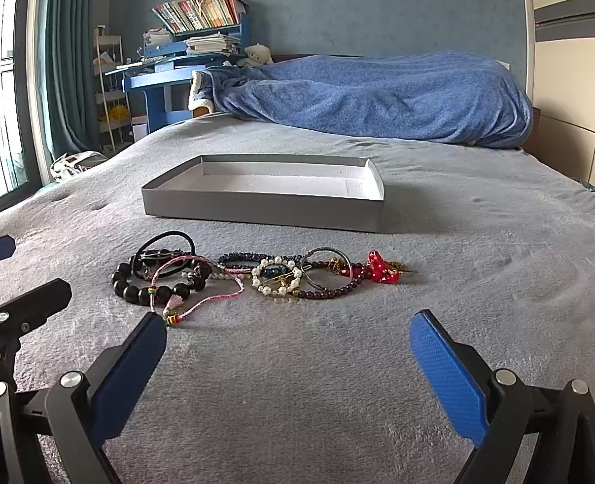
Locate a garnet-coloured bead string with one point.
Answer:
(333, 293)

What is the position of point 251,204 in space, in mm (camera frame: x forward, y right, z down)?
(324, -49, -41)

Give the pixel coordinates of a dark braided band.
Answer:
[239,257]

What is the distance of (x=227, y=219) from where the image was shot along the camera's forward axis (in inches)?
13.35

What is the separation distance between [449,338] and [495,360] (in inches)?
4.46

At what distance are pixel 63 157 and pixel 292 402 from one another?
2.096m

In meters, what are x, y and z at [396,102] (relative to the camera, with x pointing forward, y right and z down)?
(1.003, 0.373, -0.512)

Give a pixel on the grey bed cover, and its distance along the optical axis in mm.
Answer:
(523,311), 195 mm

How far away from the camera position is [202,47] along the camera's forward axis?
1239 millimetres

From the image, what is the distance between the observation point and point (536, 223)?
35.3 centimetres

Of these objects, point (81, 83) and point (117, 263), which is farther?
point (81, 83)

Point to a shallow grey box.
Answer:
[259,209]

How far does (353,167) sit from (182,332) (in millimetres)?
378

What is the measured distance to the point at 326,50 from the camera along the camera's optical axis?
1.624m

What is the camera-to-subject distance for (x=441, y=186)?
48.7 cm

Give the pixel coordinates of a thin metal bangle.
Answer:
(326, 266)

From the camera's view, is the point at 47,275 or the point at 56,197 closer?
the point at 47,275

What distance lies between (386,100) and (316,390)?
1.094 metres

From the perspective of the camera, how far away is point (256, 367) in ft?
0.538

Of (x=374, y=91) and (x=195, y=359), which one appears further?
(x=374, y=91)

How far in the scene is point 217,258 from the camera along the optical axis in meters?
0.272

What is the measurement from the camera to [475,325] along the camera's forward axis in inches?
7.44
